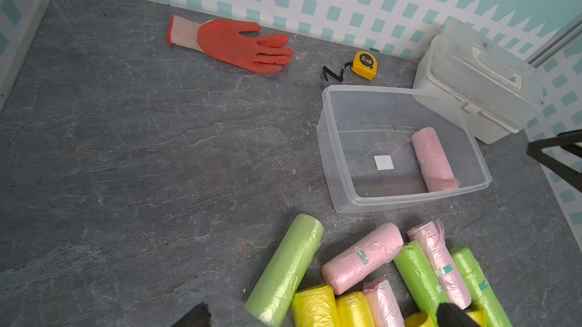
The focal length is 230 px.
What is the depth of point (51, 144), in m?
0.312
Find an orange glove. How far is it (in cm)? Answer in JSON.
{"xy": [257, 54], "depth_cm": 46.1}
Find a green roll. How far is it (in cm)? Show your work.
Location: (271, 297)
Endpoints: (270, 261), (302, 277)
Apparent size = √((302 − 270)² + (277 − 261)²) = 36 px
Actual size ≈ 4.8 cm
Depth = focal length × actual size / apparent size = 230 × 4.8 / 36 = 30.7 cm
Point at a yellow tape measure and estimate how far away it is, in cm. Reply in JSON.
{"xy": [364, 64], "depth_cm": 53.1}
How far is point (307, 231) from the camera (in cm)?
33.1
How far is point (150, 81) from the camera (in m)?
0.385
